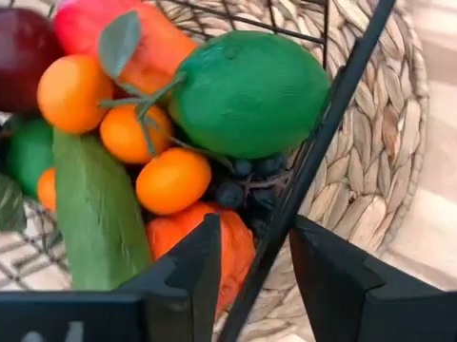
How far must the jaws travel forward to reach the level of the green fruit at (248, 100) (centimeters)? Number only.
5.7
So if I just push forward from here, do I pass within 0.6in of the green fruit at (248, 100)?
No
